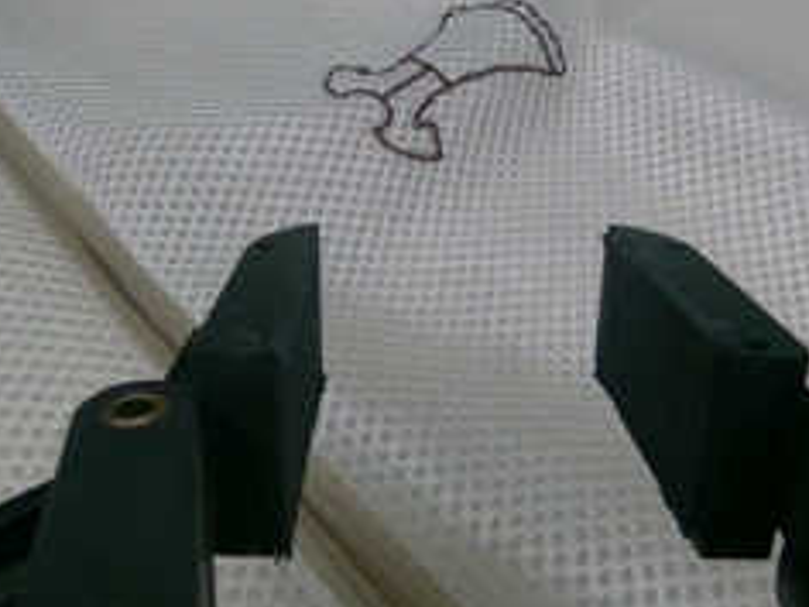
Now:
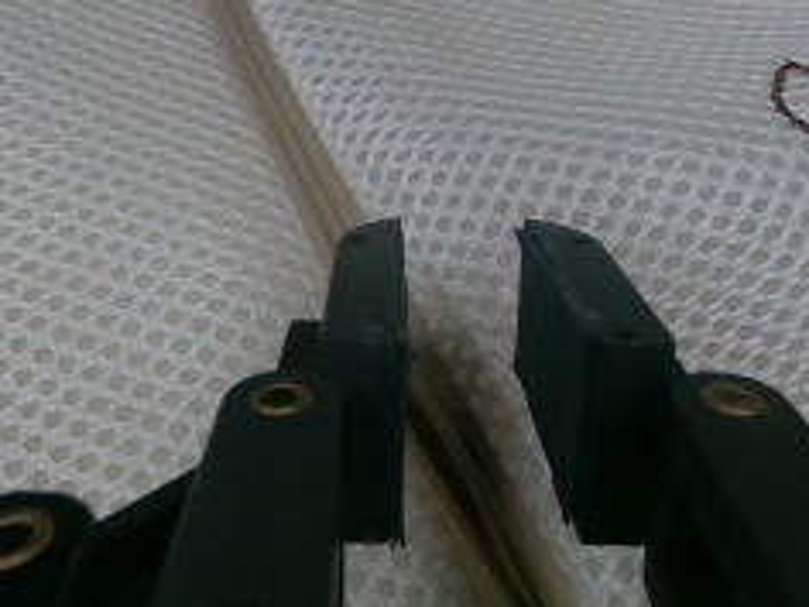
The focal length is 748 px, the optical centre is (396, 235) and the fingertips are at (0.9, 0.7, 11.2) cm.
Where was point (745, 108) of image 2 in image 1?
[306, 92]
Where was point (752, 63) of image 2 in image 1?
[308, 65]
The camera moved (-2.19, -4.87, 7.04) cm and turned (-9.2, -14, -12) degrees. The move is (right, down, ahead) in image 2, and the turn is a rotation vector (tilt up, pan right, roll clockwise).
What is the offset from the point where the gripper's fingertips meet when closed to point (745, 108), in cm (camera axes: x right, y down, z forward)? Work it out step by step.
In image 1: (306, 92)
Lens distortion: small
With the camera's turn undone = (306, 92) rotated by (9.2, 14, 12) degrees = (535, -35)
Parallax in x = 535 - 745 = -210 px
Pixels from centre = 535 - 396 = 139 px
Depth = (focal length * move right - pixels from centre * move ahead) / parallax = (748 * (-2.19) - 139 * 7.04) / (-210) = (-1638.12 - 978.56) / (-210) = -2616.68 / (-210) = 12.5 cm
Right of the camera = (x - centre x) * depth / focal length = (745 - 396) * 12.5 / 748 = 5.8 cm
Down from the camera = (y - centre y) * depth / focal length = (108 - 235) * 12.5 / 748 = -2.1 cm
Offset = (right, down, depth) - fingertips = (5.8, -2.1, 12.5) - (0.9, 0.7, 11.2) = (4.9, -2.8, 1.3) cm
Between the fingers? no
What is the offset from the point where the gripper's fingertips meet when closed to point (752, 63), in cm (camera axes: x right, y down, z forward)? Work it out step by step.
In image 1: (308, 65)
Lens distortion: small
With the camera's turn undone = (308, 65) rotated by (9.2, 14, 12) degrees = (544, -65)
Parallax in x = 544 - 752 = -208 px
Pixels from centre = 544 - 396 = 148 px
Depth = (focal length * move right - pixels from centre * move ahead) / parallax = (748 * (-2.19) - 148 * 7.04) / (-208) = (-1638.12 - 1041.92) / (-208) = -2680.04 / (-208) = 12.9 cm
Right of the camera = (x - centre x) * depth / focal length = (752 - 396) * 12.9 / 748 = 6.1 cm
Down from the camera = (y - centre y) * depth / focal length = (63 - 235) * 12.9 / 748 = -3.0 cm
Offset = (right, down, depth) - fingertips = (6.1, -3.0, 12.9) - (0.9, 0.7, 11.2) = (5.2, -3.7, 1.7) cm
Between the fingers? no
